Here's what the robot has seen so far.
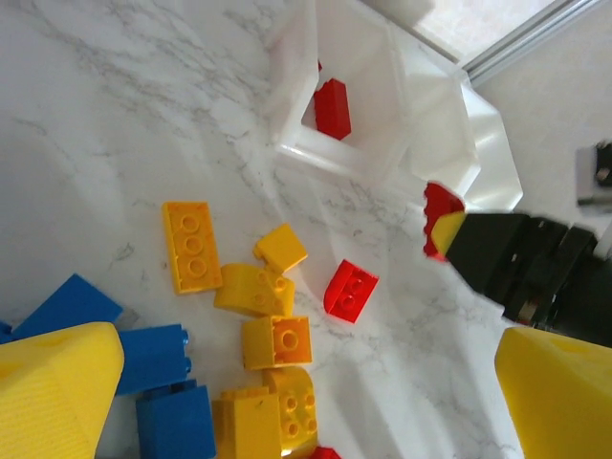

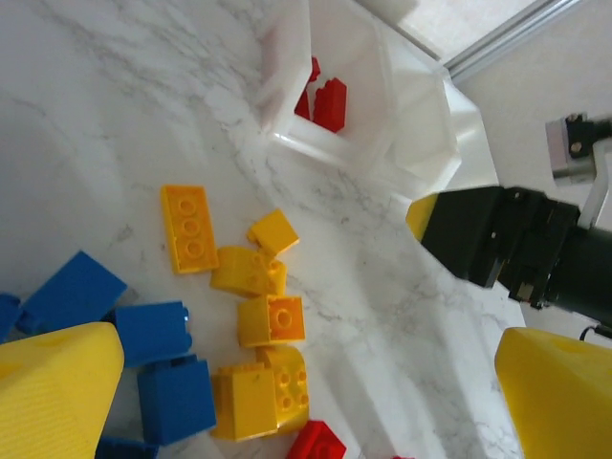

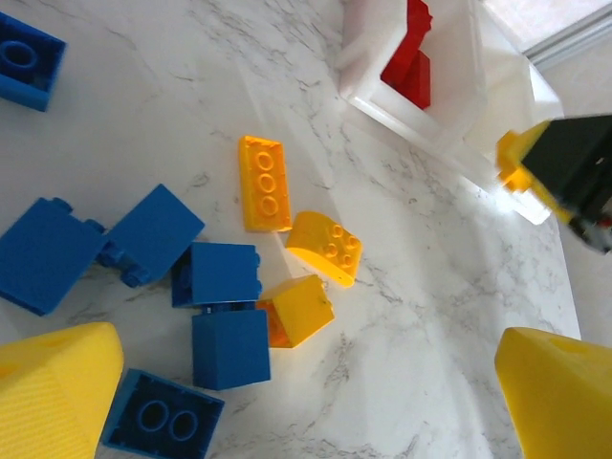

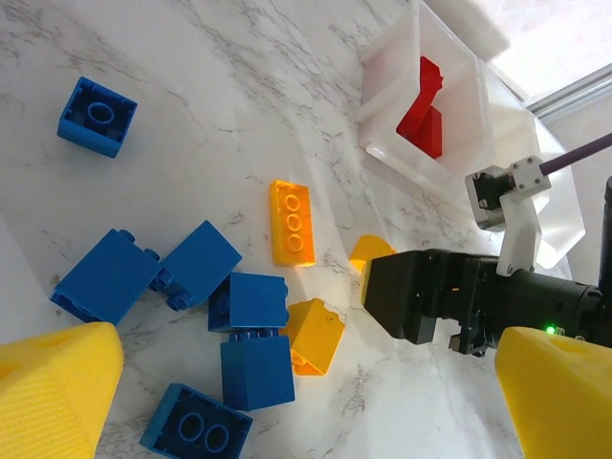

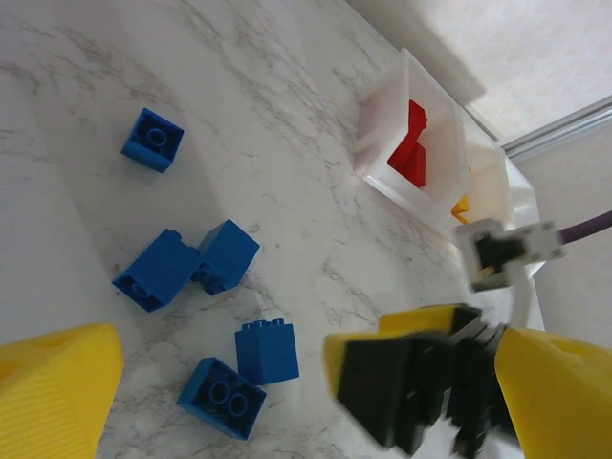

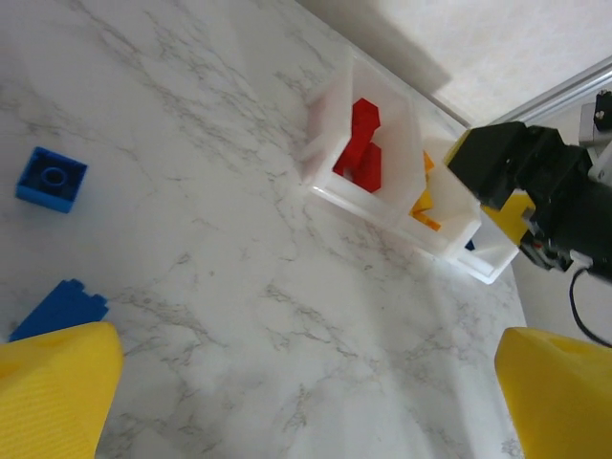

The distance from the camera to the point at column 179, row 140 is 0.338m.
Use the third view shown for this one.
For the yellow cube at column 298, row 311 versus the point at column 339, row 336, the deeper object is the point at column 339, row 336.
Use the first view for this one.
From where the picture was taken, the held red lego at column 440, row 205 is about 0.294m away.
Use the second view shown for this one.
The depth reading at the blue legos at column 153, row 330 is 0.210m.
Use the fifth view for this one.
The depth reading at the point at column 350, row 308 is 0.369m.
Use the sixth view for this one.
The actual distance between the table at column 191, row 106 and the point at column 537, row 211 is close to 0.308m.
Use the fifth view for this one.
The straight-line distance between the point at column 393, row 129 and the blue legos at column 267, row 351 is 0.268m.
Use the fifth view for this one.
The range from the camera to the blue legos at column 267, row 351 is 0.257m.
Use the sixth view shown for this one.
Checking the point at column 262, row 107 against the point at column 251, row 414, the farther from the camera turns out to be the point at column 262, row 107.
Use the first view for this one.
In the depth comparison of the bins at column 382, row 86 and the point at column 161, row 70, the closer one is the point at column 161, row 70.
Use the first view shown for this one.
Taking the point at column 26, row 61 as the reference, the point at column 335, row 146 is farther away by 0.097m.
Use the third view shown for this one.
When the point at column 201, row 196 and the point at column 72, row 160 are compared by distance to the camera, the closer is the point at column 72, row 160.
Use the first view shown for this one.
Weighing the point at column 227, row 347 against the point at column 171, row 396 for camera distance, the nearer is the point at column 171, row 396.
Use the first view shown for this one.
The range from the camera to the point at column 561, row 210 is 0.650m.
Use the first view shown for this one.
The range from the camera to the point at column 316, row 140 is 0.331m.
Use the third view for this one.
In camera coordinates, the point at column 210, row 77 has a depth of 0.260m.
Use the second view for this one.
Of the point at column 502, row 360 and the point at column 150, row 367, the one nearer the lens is the point at column 502, row 360.
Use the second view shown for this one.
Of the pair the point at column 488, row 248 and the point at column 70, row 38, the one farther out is the point at column 70, row 38.
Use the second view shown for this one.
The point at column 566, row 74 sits 0.674m from the camera.
